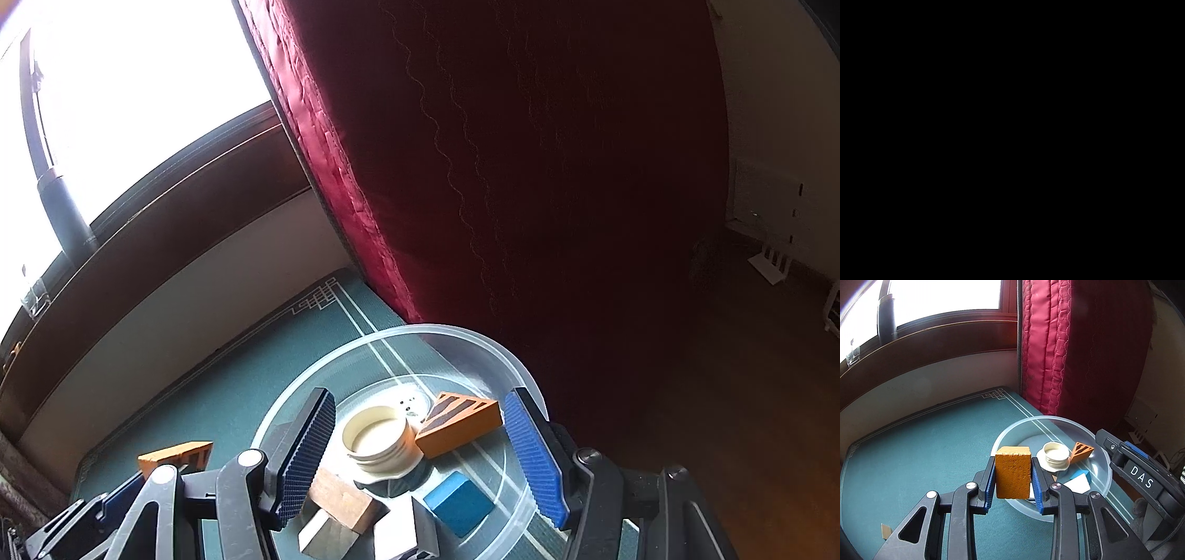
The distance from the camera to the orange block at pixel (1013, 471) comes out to 10.2 centimetres.
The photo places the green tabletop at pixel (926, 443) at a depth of 27.5 centimetres.
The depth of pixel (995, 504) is 18.4 centimetres.
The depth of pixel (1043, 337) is 25.9 centimetres.
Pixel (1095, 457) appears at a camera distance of 23.8 centimetres.
